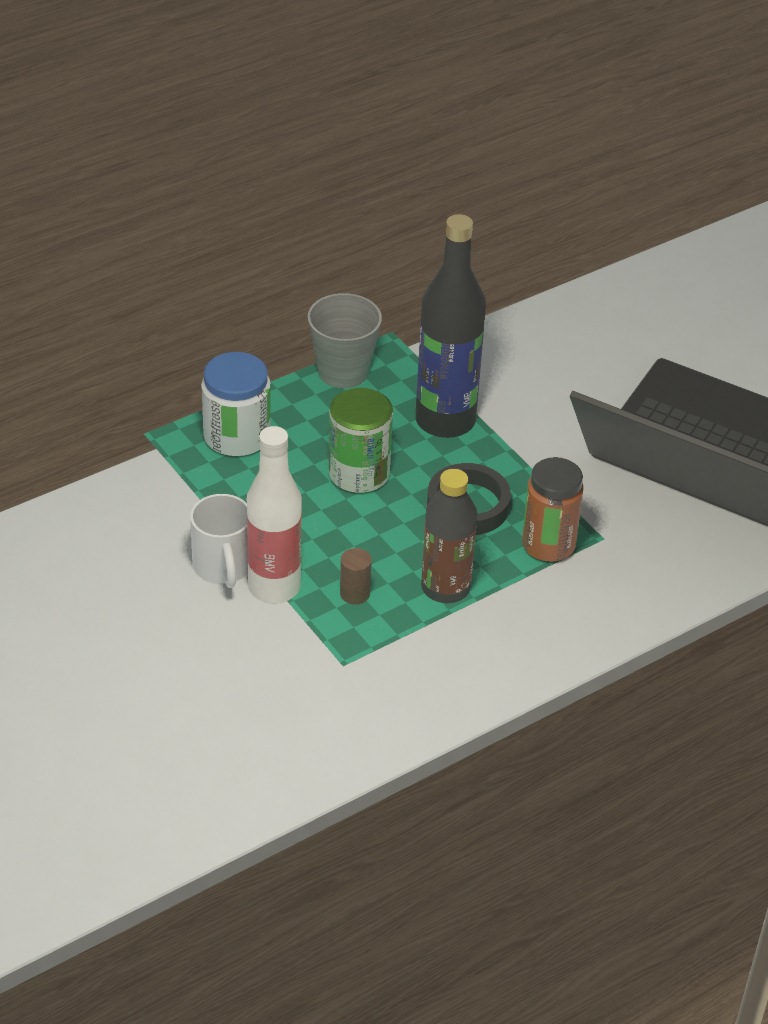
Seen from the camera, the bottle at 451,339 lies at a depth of 2.49 meters.
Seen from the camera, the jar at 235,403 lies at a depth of 2.50 meters.
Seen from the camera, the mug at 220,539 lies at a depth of 2.36 meters.
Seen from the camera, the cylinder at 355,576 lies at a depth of 2.37 meters.
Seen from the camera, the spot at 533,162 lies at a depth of 4.48 meters.
